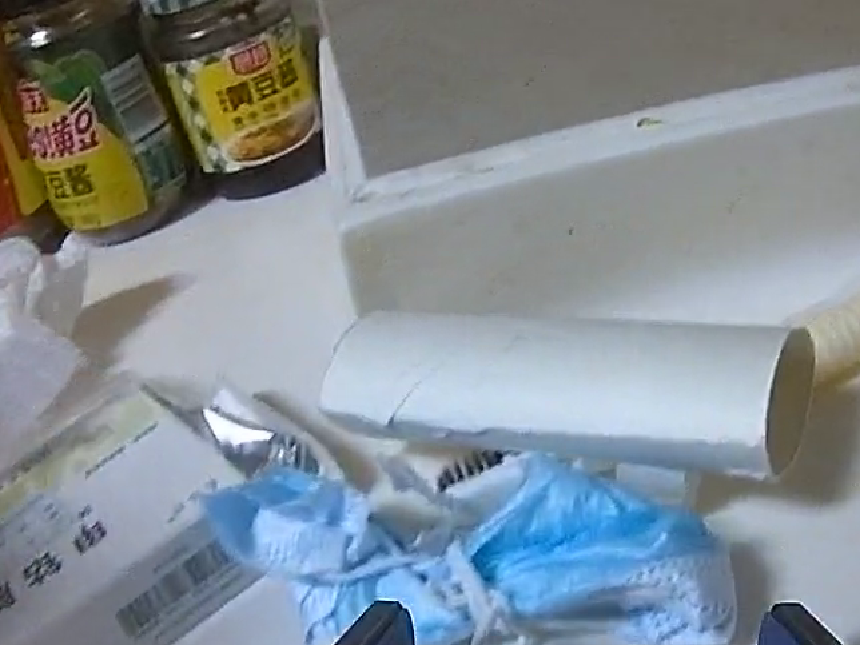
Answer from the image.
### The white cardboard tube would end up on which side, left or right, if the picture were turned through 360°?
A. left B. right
B.

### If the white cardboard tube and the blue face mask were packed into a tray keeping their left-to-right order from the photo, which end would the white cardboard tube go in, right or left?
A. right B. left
A.

